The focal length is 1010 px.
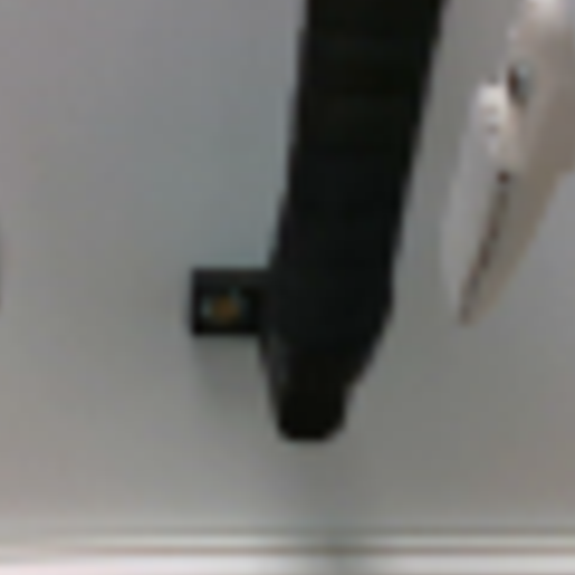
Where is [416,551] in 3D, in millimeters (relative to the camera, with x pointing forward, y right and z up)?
(370, 47, -96)

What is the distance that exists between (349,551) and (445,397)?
69mm

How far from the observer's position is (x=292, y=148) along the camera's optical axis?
0.230 m

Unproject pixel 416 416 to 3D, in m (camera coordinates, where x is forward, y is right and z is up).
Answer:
(0.348, 0.044, -0.044)

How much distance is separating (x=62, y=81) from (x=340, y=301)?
4.06 inches

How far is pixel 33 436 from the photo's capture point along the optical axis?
331mm

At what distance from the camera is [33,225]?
297 mm

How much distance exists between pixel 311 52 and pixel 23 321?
0.141 meters

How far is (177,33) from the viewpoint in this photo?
275 millimetres

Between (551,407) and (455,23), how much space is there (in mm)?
143

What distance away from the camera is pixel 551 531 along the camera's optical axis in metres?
0.379

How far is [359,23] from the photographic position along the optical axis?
0.696 feet

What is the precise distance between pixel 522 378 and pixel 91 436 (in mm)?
147

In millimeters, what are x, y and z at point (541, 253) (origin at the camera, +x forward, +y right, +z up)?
(325, 81, 11)

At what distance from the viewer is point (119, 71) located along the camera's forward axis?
27.7 centimetres

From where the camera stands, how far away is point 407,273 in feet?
1.049

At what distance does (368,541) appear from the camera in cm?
36.7

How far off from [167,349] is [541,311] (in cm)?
12.3
